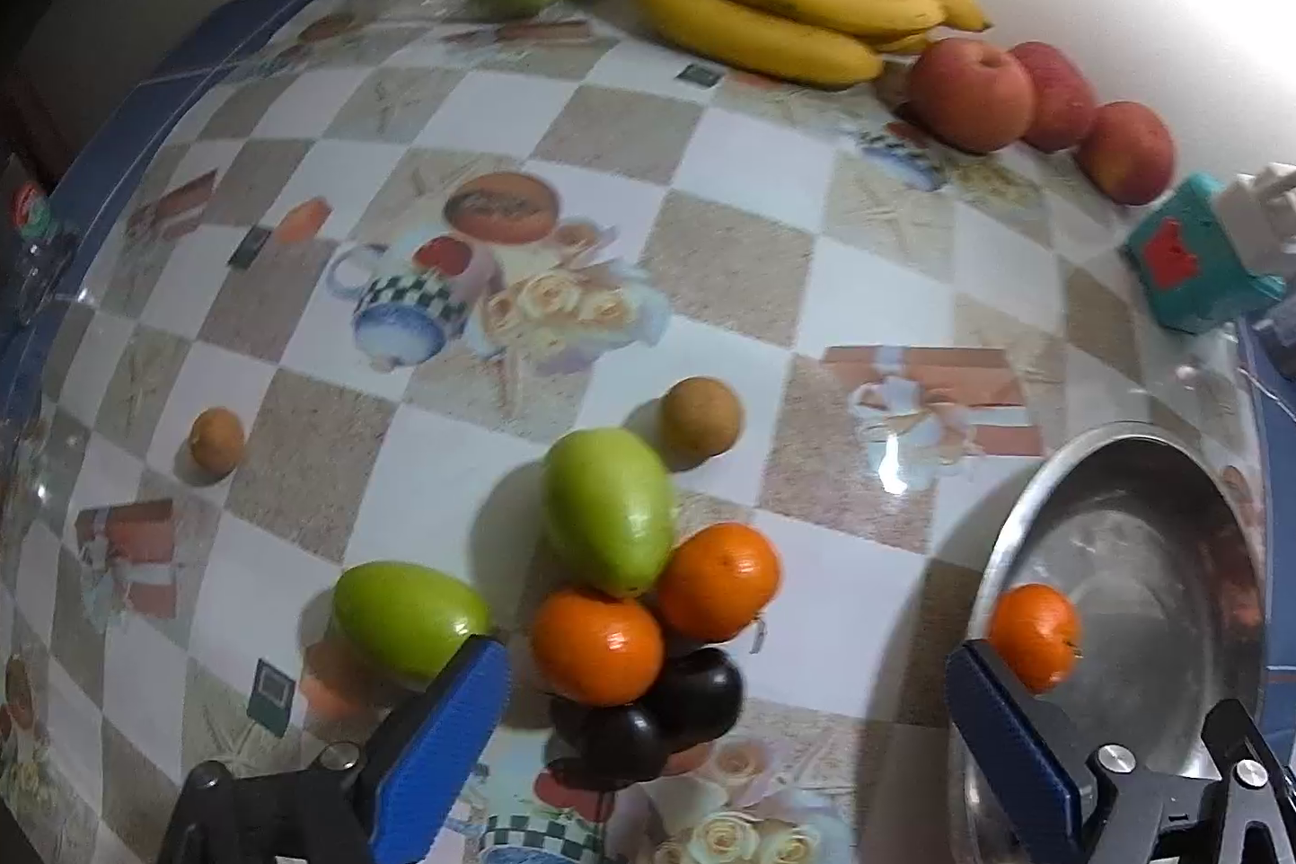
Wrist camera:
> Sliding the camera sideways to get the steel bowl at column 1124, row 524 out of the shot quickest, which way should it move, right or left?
Left.
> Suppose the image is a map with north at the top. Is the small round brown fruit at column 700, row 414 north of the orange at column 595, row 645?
Yes.
